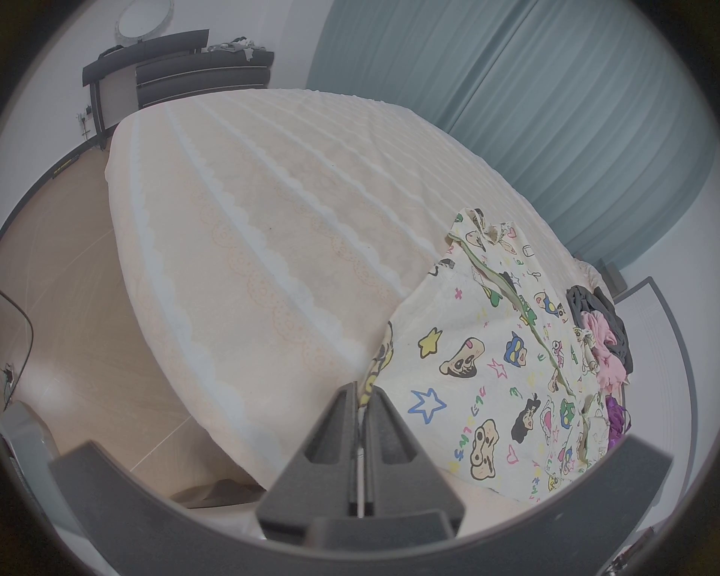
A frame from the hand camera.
Prompt: please estimate depth for the point at [266, 203]
Answer in metres. Number only.
Response: 0.163

Prompt: depth from camera for the point at [315, 266]
Answer in metres. Number only.
Response: 0.148

Prompt: Do you think the point at [301, 391] or the point at [252, 155] is closer to the camera?
Response: point at [301, 391]

Prompt: Please report the distance between the lens and the point at [201, 339]. Answer in metres. Number only.
Response: 0.096

Prompt: what is distance of the point at [295, 342] to the camera
Answer in metres. Number only.
Response: 0.115

Prompt: How far is the point at [418, 371] from me, looking through this camera in metres? Number only.
Response: 0.117

Prompt: How far is the point at [315, 266] away from the point at [301, 391] in metres? Number only.
Response: 0.090

Prompt: need distance the point at [252, 155] to the point at [266, 203]
Answer in metres. Number only.
Response: 0.104

